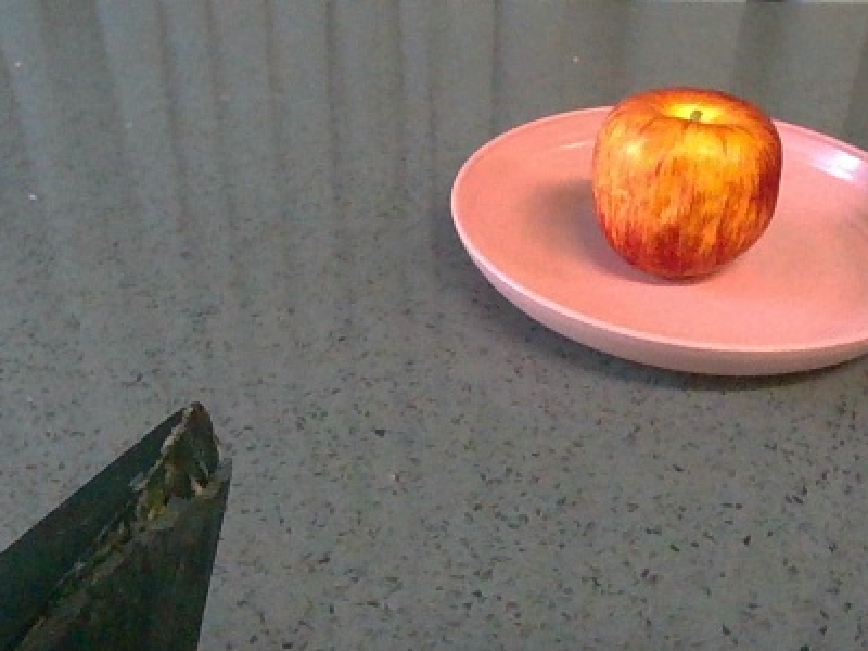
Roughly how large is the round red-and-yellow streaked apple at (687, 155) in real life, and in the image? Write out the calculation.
Real size ≈ 7.4 cm
Opposite edges: (687, 87), (687, 278)
Apparent size = 278 - 87 = 191 px
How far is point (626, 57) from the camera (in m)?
0.59
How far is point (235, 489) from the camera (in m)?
0.24
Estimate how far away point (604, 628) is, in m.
0.20
